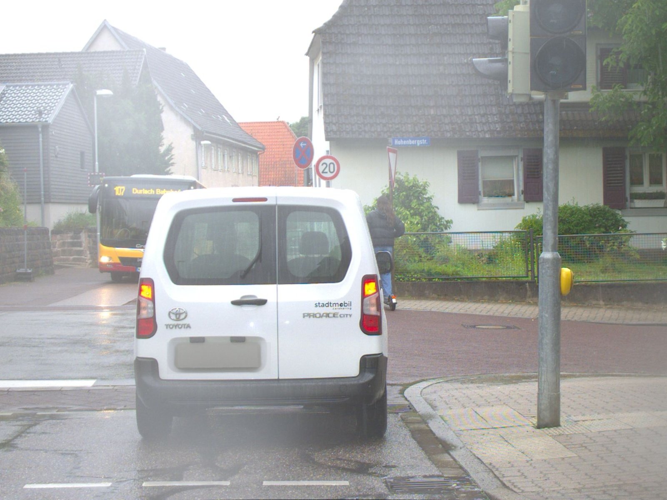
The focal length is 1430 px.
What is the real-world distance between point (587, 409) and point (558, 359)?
18.9ft

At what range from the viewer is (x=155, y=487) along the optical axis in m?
9.14

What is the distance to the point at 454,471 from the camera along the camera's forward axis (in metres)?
9.34

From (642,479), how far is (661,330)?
43.2 feet

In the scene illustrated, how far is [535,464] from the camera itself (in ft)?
29.7

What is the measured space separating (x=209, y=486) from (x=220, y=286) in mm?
1322

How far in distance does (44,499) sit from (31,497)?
1.31 meters

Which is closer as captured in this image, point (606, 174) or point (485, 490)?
point (485, 490)

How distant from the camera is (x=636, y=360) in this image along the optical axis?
16.8m

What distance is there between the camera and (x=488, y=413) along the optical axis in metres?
11.4

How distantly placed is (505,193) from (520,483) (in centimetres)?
2609

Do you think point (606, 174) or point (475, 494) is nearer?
point (475, 494)

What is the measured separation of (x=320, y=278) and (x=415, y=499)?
6.68ft

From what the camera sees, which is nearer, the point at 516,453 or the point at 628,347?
the point at 516,453

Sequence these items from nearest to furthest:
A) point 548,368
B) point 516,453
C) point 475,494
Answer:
1. point 475,494
2. point 516,453
3. point 548,368

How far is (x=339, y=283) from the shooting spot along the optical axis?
31.5 feet

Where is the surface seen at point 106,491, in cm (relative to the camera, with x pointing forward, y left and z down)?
(887, 141, 149)

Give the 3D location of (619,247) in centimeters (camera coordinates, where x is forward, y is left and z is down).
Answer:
(2934, -586, -5)

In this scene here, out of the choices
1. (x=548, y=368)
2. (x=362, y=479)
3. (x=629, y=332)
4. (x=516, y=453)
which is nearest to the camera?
(x=362, y=479)

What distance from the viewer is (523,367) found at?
15.9m

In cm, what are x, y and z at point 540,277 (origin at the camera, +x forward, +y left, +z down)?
(2450, -355, 47)

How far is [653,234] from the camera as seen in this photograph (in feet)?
113

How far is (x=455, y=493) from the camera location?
821 centimetres
